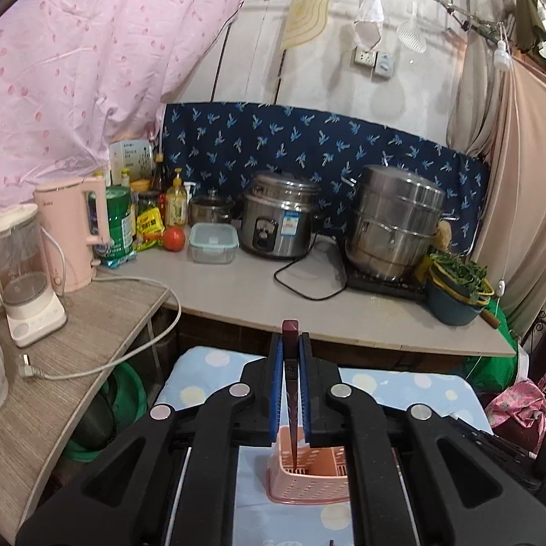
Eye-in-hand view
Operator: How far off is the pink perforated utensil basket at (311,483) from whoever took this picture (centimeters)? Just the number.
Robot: 20.0
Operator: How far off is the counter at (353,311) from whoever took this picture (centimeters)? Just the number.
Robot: 65.5
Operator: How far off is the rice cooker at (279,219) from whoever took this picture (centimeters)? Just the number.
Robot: 75.0
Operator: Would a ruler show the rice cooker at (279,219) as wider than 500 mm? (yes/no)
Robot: No
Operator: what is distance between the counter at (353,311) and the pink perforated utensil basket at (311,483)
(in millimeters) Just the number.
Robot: 490
